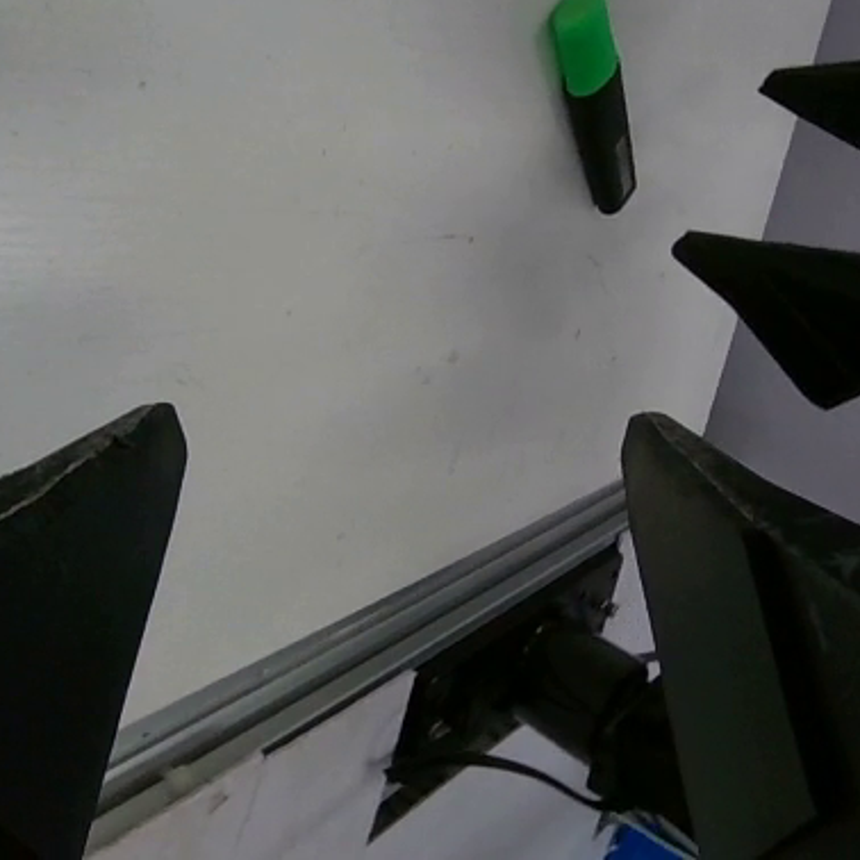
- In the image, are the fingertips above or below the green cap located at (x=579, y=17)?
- The fingertips appear below the green cap located at (x=579, y=17) in the image.
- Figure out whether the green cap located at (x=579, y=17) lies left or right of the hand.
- To center on the green cap located at (x=579, y=17), the arm must translate right.
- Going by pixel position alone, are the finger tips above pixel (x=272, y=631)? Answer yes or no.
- Yes.
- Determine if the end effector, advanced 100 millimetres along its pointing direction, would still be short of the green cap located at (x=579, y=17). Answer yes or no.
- Yes
